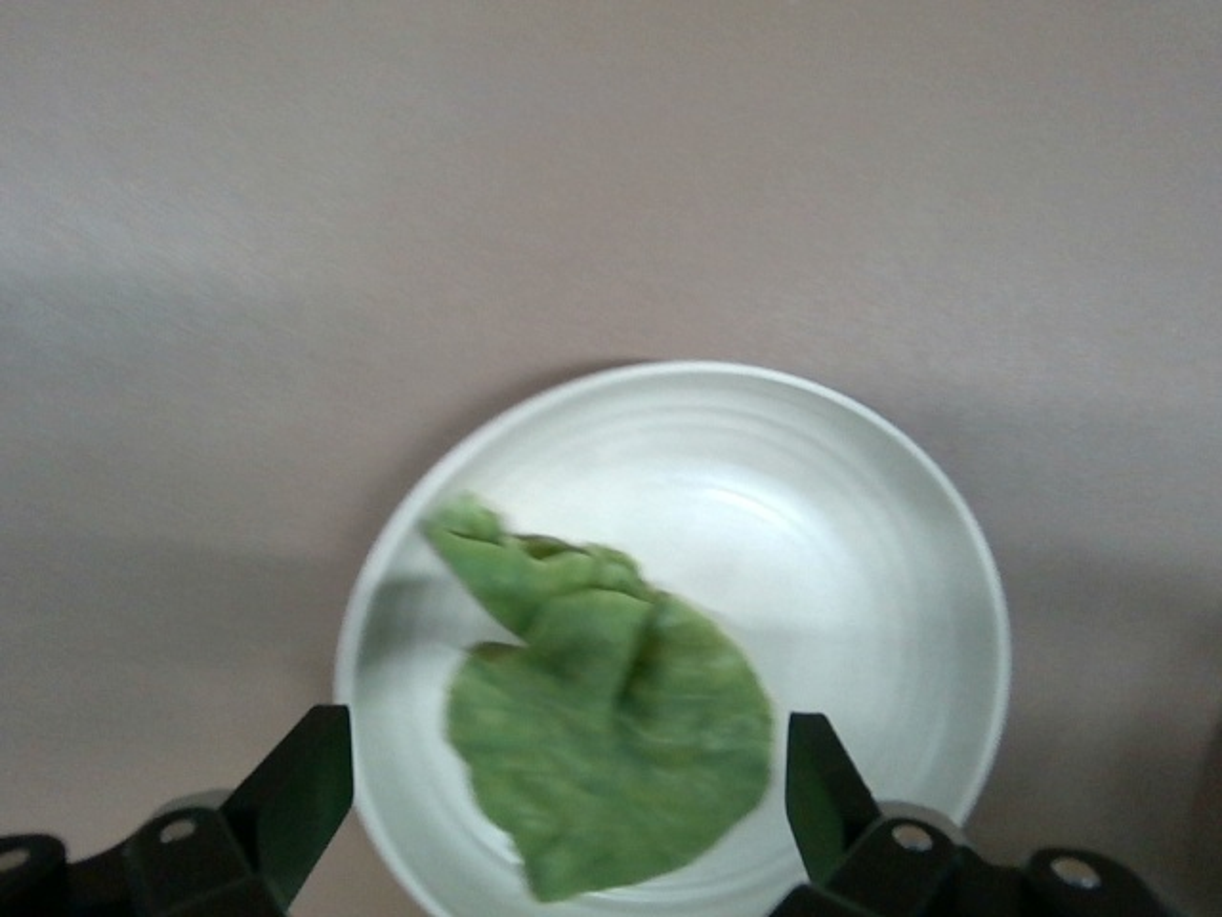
The lettuce stays where it is. Does the beige plate at (x=841, y=535) need to be moved left or right to reach it?
=> Left.
Starting from the beige plate at (x=841, y=535), which way in the image do you go to reach the lettuce: up or down?
=> Down.
Hey, quick question: would the lettuce be too wide for the gripper if the fingers open to 10 centimetres? Reply YES or NO.
=> NO.
